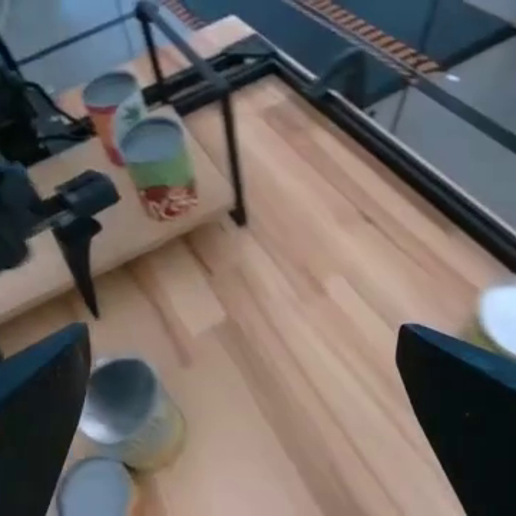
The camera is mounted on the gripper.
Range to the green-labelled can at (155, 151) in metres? 0.431 m
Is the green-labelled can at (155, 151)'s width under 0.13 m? Yes
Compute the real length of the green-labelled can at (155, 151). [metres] 0.100 m
